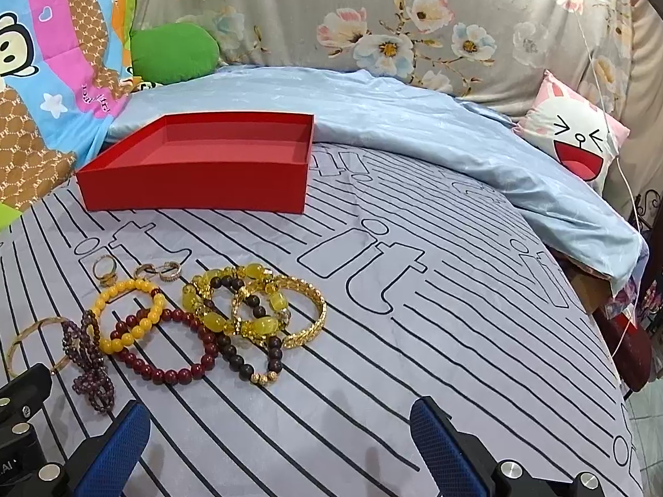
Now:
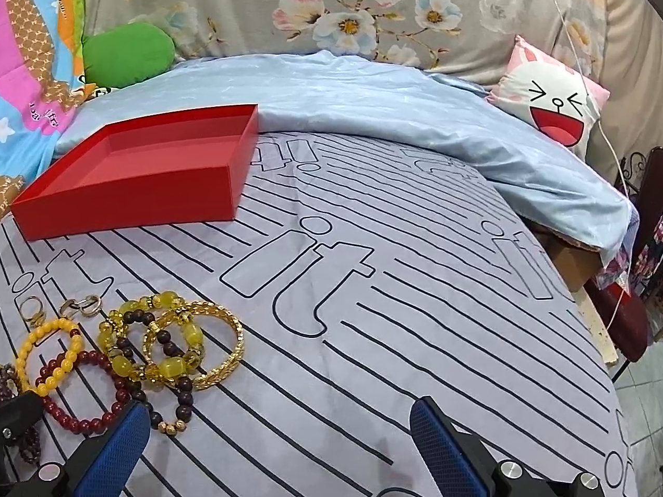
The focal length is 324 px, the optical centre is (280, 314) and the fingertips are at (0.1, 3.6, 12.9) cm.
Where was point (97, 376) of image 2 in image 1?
[181, 332]
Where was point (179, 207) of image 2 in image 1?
[251, 196]
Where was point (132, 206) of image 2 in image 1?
[203, 190]
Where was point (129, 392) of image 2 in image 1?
[219, 347]
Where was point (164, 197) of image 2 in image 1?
[236, 185]
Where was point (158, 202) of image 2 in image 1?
[230, 188]
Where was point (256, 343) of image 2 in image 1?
[335, 315]
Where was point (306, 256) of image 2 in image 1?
[370, 250]
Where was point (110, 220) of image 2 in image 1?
[180, 200]
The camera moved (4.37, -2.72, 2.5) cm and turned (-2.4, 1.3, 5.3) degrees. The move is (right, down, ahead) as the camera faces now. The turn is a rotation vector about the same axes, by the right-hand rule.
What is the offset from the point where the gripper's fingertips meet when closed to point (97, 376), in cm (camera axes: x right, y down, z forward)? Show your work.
In image 1: (181, 332)
Lens distortion: too large to triangulate
Estimated depth: about 16.7 cm
Right of the camera: about -10.8 cm
Down from the camera: about 3.7 cm
From the fingertips = (right, down, depth) - fingertips = (-10.8, 3.7, 16.7) - (0.1, 3.6, 12.9) = (-10.9, 0.1, 3.8) cm
Would the fingertips close on that exact spot? no
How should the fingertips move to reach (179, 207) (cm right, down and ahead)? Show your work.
In image 1: (251, 196)
Lens distortion: too large to triangulate
Estimated depth: about 24.7 cm
Right of the camera: about -8.3 cm
Down from the camera: about -8.7 cm
From the fingertips = (right, down, depth) - fingertips = (-8.3, -8.7, 24.7) - (0.1, 3.6, 12.9) = (-8.4, -12.3, 11.8) cm
Would the fingertips close on that exact spot? no
